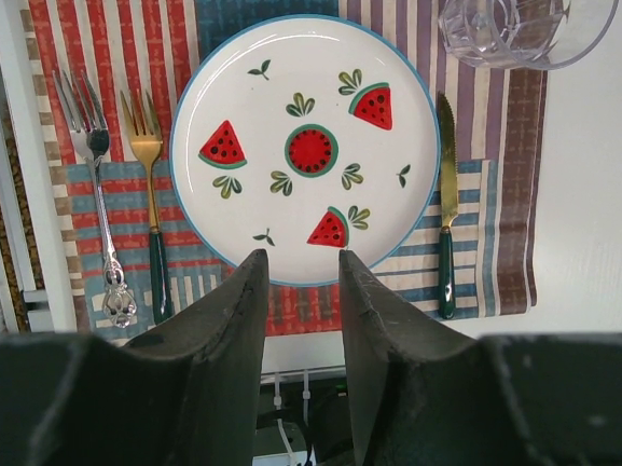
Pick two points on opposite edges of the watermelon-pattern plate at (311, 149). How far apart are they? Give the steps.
Real size ≈ 20.5 cm
Edges: (182, 96), (428, 201)
Size in pixels = √((428 - 182)² + (201 - 96)²) = 267 px
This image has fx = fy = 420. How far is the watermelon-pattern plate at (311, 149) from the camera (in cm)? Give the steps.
Depth = focal length · real size / size in pixels = 420 · 20.5 / 267 = 32.2 cm
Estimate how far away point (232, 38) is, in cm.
29.0
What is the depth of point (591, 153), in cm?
37.0
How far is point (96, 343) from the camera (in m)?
0.04
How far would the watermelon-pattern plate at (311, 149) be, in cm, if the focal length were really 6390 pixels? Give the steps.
Depth = focal length · real size / size in pixels = 6390 · 20.5 / 267 = 490.6 cm
